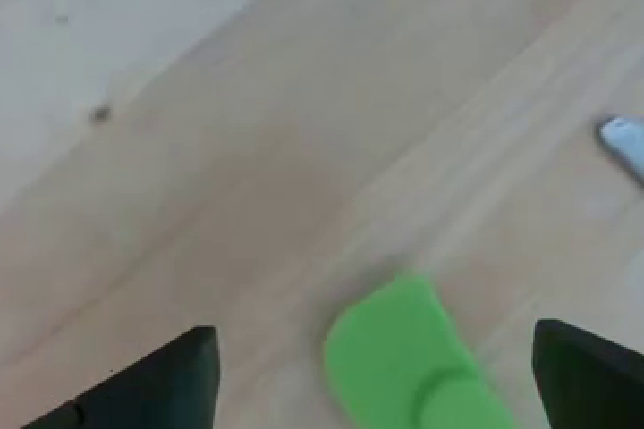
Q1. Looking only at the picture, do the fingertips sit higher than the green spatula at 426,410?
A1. yep

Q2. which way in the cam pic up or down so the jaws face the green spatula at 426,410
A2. down

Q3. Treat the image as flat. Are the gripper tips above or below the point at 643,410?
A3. above

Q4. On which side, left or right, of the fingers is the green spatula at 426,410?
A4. right

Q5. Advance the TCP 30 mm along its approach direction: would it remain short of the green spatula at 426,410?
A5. nope

